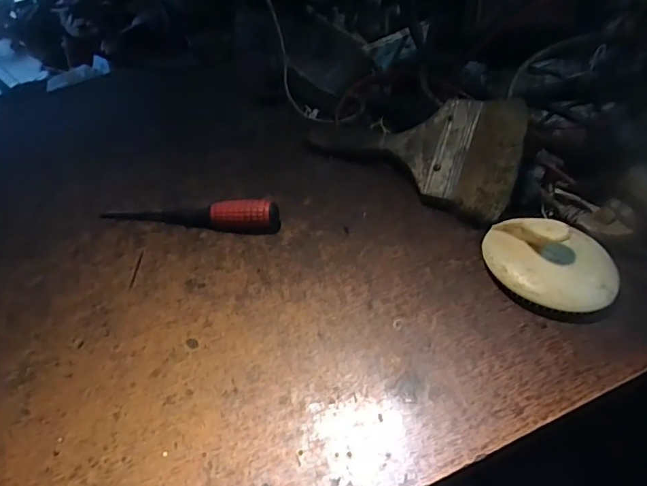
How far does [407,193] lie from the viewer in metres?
0.432

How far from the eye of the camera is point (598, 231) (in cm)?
35.6

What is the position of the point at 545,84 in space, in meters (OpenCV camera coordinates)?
(0.214, -0.153, 0.469)

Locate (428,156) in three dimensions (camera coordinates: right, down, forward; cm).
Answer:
(9.1, -7.4, 42.3)

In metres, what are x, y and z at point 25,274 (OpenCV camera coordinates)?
(-0.251, 0.027, 0.417)

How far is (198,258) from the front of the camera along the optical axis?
0.410 meters

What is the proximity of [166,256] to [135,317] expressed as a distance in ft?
0.202

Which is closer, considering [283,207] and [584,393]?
[584,393]

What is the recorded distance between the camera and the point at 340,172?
46.6cm

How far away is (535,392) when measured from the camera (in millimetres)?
301

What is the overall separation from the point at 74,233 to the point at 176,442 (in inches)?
9.27

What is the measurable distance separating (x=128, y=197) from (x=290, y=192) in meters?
0.160

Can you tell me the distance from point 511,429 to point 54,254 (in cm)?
38.8

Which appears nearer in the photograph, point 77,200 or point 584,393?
point 584,393

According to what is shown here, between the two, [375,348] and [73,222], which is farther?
[73,222]

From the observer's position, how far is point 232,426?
309 mm

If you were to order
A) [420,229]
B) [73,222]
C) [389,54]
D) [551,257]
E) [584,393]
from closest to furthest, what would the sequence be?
[584,393] → [551,257] → [420,229] → [73,222] → [389,54]

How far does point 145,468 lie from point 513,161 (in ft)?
1.078

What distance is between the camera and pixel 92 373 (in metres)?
0.347

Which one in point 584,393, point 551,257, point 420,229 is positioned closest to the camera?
point 584,393

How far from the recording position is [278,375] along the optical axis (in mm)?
329

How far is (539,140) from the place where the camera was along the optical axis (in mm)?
425
